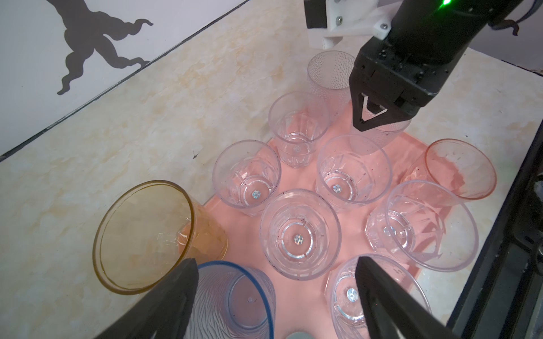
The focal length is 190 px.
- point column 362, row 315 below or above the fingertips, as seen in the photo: below
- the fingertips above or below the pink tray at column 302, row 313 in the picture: above
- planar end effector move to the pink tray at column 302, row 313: right: 4 centimeters and down: 18 centimeters
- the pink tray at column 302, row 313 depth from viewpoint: 24 centimeters
